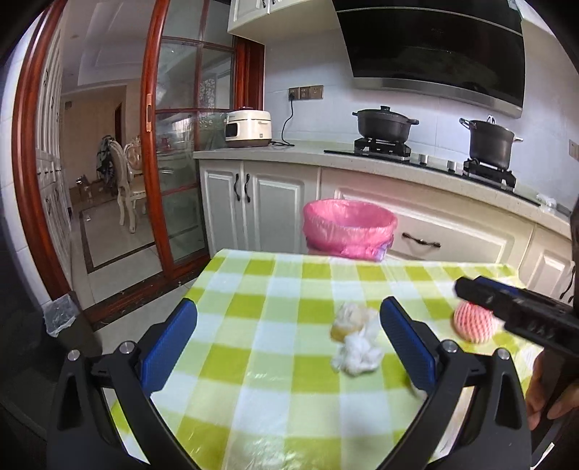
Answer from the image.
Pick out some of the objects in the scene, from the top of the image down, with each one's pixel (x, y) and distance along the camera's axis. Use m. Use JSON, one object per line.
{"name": "brown wall socket", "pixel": [312, 92], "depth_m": 1.171}
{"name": "black cooking pot", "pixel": [383, 124], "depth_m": 0.706}
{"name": "white rice cooker", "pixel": [244, 128], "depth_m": 1.123}
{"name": "white dining chair", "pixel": [129, 192], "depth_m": 1.907}
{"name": "pink trash bin", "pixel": [353, 229], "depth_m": 0.456}
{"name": "white crumpled plastic bag", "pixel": [359, 353], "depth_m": 0.216}

